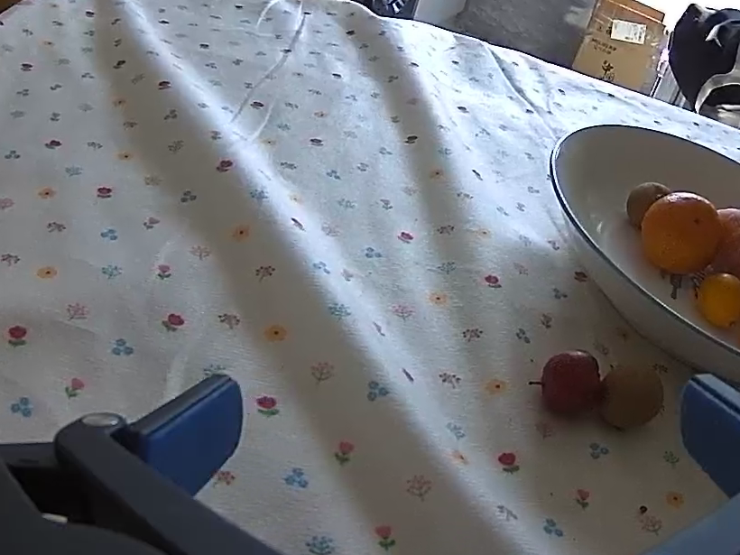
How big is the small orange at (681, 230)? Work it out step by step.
True size ≈ 4.2 cm
Endpoints: (681, 192), (681, 273)
Apparent size = 273 - 192 = 81 px
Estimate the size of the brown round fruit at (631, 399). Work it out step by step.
True size ≈ 2.4 cm
Endpoints: (631, 365), (631, 427)
Apparent size = 427 - 365 = 62 px
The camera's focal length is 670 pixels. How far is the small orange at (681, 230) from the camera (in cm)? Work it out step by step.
Distance from the camera = focal length · true size / apparent size = 670 · 4.2 / 81 = 34.7 cm
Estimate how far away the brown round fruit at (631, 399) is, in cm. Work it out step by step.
Distance from the camera = focal length · true size / apparent size = 670 · 2.4 / 62 = 25.9 cm
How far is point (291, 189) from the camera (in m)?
0.31
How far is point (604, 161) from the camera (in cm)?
37.5
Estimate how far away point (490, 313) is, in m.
0.28
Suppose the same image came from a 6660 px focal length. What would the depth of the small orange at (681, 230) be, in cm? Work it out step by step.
Distance from the camera = focal length · true size / apparent size = 6660 · 4.2 / 81 = 345.3 cm
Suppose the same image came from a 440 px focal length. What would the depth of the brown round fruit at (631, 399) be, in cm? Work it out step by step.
Distance from the camera = focal length · true size / apparent size = 440 · 2.4 / 62 = 17.0 cm
